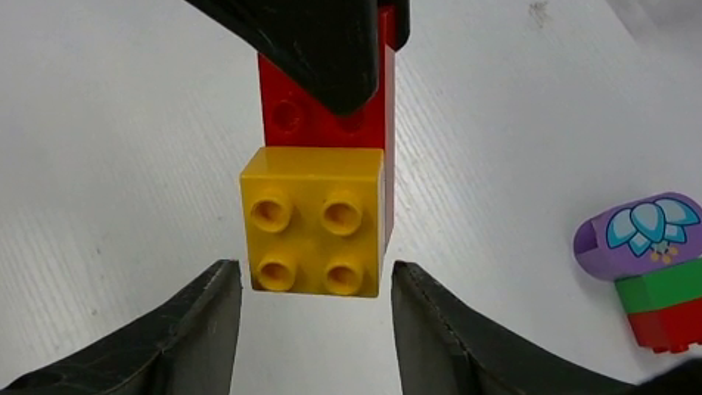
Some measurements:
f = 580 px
toward the green brick near <687, 282>, the camera-relative depth direction for the yellow brick near <313, 201>: farther
Carrying the green brick near <687, 282> to the yellow brick near <313, 201> means a horizontal move to the left in the frame.
Looking at the image, the yellow brick near <313, 201> is positioned relative to the green brick near <687, 282> in this vertical direction: up.
